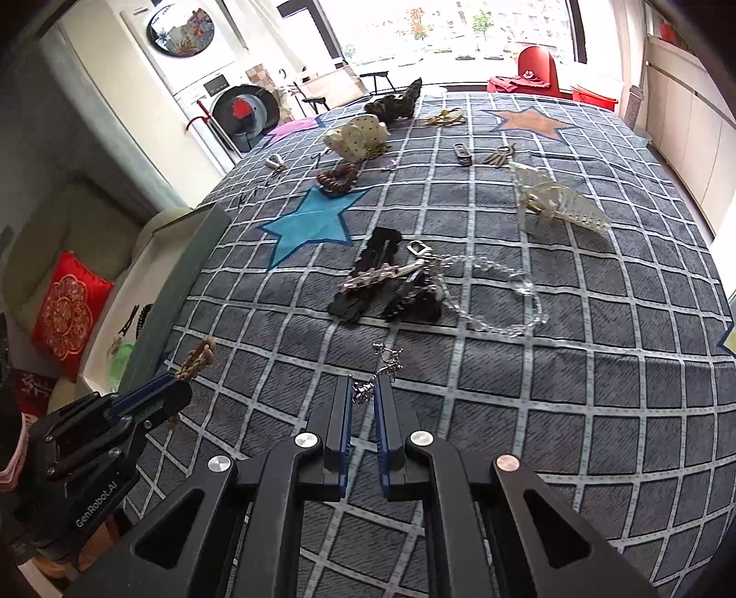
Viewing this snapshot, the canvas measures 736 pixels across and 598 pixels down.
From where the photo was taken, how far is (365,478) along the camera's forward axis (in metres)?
0.137

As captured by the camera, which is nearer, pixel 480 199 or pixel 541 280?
pixel 541 280

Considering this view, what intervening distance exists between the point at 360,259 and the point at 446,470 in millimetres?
178

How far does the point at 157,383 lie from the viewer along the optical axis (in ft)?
0.465

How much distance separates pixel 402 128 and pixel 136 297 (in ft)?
1.592

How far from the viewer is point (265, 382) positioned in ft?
0.627

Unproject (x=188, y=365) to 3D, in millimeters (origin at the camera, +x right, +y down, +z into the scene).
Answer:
(-112, 33, 159)

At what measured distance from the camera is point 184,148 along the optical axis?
2.991 feet

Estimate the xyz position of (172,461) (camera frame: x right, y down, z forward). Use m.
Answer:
(-0.161, 0.126, 0.179)

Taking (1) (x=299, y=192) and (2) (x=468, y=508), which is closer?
(2) (x=468, y=508)

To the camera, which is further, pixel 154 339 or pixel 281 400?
pixel 154 339

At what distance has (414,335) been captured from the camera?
17.4 centimetres

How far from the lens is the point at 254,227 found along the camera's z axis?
0.310 meters

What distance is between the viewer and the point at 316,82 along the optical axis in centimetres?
126.2

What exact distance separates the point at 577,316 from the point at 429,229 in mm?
132

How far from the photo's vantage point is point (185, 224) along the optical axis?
0.367 metres

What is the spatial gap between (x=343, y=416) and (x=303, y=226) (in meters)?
0.233
